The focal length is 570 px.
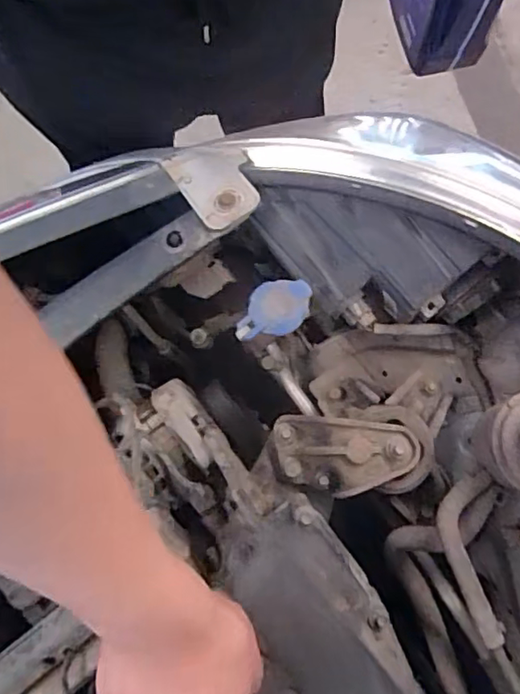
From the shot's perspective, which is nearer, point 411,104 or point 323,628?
point 323,628

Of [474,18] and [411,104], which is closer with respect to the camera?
[474,18]

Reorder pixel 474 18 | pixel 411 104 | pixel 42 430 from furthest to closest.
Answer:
pixel 411 104 → pixel 474 18 → pixel 42 430

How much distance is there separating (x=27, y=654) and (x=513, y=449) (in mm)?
422

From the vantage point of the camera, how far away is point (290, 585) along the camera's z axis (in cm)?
49.7

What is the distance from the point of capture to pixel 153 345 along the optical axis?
2.495 feet

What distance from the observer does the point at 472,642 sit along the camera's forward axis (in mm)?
613

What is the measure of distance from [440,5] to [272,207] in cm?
37.2

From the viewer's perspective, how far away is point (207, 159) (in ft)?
1.90

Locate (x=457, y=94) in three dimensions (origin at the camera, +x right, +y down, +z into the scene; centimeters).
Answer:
(49.9, -63.8, 135.4)

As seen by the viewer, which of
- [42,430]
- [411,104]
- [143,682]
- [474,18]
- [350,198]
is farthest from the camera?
[411,104]

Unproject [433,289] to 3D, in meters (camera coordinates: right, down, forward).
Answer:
(0.165, -0.056, 0.533)

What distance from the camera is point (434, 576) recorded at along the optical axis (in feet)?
2.07

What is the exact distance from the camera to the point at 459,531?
1.733ft

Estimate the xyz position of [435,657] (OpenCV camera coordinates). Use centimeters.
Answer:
(16.9, 29.1, 57.6)

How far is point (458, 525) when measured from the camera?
1.733ft

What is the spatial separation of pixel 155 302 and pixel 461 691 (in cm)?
54.1

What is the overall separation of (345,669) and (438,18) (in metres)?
0.72

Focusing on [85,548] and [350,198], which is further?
[350,198]

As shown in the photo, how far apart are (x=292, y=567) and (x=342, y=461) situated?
0.11 meters

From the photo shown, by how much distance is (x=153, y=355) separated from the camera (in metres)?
0.76

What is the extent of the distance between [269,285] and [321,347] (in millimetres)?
206

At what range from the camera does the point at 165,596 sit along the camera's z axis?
1.113 ft
